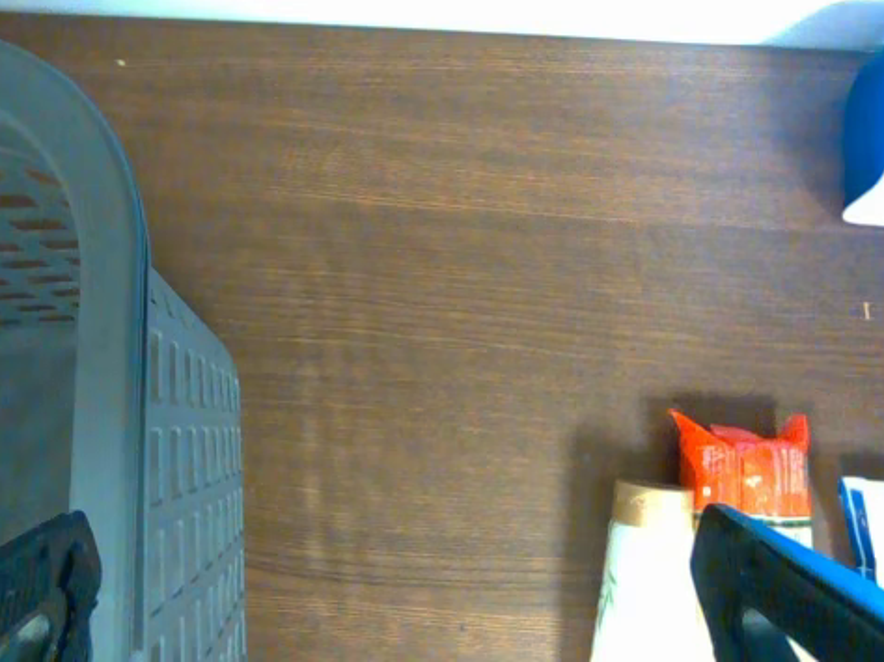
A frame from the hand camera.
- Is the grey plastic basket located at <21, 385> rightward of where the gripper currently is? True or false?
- false
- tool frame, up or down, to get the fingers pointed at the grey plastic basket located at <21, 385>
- down
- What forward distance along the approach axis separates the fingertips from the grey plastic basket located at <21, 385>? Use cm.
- approx. 29.7 cm
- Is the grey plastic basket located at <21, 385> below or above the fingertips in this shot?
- above
